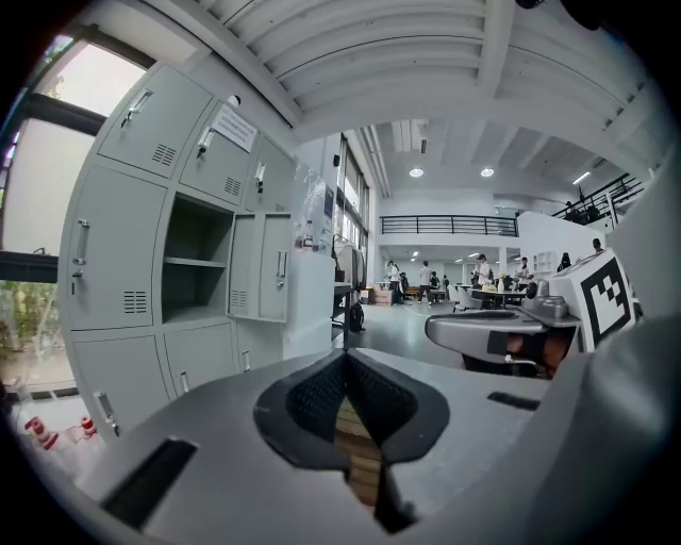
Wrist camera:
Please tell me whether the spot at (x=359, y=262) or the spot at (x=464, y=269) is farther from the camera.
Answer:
the spot at (x=464, y=269)
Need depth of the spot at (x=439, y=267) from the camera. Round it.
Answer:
6.1 m
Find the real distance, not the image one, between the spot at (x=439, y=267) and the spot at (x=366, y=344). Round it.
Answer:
5.8 m
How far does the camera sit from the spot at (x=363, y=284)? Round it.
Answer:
3.0 m
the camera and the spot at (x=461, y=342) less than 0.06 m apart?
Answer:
no
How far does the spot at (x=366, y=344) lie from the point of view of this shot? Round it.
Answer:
2.0 m
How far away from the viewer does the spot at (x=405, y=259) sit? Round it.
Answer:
6.5 m
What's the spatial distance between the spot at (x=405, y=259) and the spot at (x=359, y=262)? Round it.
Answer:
4.4 m
